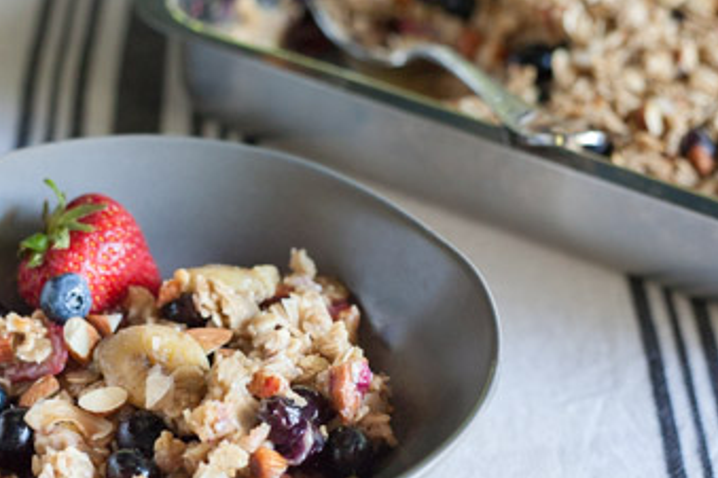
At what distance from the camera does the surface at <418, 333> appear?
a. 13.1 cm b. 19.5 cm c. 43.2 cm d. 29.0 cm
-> c.
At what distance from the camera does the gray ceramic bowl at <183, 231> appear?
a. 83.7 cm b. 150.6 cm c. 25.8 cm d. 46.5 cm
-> d.
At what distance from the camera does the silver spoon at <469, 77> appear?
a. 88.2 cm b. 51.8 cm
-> b.
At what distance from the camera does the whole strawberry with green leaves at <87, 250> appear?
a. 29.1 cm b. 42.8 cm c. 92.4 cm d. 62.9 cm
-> b.
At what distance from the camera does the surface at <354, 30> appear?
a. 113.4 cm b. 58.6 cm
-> b.
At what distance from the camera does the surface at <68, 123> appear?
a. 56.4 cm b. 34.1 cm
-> a.
